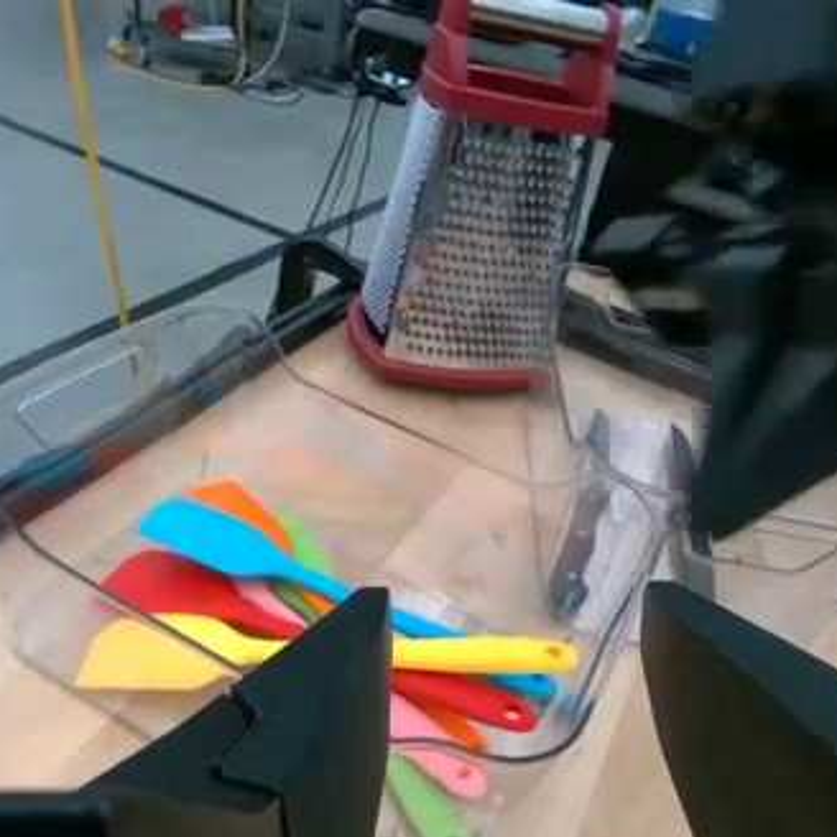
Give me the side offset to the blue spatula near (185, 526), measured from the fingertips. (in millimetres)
That's 130 mm to the left.
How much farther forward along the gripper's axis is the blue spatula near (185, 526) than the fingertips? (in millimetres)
265 mm more.
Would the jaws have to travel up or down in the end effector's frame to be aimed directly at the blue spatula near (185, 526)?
Go down.
